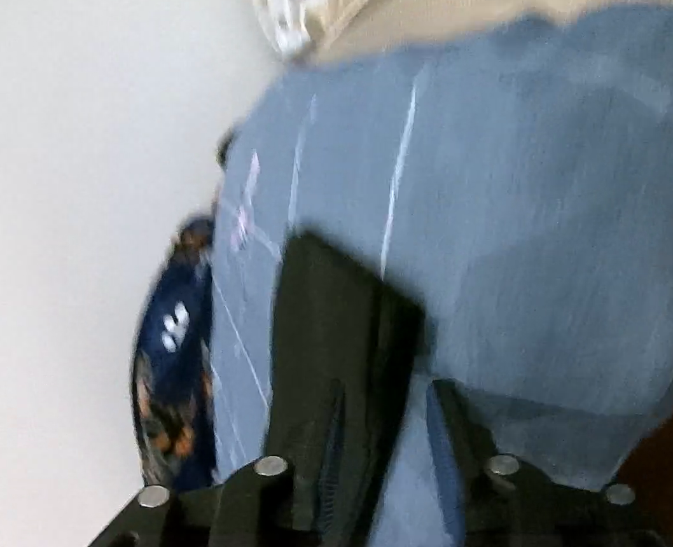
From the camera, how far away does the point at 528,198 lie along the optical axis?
97mm

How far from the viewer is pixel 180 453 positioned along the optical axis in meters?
0.60

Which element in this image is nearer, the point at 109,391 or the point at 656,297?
the point at 656,297

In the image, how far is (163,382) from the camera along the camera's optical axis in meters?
0.60

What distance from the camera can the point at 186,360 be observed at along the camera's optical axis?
61.1 cm

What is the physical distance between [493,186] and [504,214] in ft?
0.03

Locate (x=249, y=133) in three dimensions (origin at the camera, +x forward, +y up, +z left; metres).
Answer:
(0.460, 0.173, 0.111)

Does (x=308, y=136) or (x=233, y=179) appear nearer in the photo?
(x=308, y=136)

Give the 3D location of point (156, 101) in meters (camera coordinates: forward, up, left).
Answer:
(0.628, 0.318, 0.340)

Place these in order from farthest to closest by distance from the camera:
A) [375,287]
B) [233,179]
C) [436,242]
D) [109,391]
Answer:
1. [109,391]
2. [233,179]
3. [375,287]
4. [436,242]

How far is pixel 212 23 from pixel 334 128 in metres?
0.62

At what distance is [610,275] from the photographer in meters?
0.08

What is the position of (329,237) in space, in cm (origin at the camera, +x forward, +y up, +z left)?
(21.0, 1.9, 0.4)

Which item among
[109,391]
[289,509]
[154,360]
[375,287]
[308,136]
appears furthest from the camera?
[109,391]

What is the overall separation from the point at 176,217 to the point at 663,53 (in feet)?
2.42

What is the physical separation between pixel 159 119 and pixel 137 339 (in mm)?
415

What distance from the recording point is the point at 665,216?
2.97 inches

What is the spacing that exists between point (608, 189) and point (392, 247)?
0.09m

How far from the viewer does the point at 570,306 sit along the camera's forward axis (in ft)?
0.29

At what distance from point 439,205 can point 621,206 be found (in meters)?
0.06

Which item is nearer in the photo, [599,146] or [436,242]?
[599,146]

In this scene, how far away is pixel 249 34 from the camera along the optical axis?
65.4 cm

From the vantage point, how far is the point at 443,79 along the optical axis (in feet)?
0.43
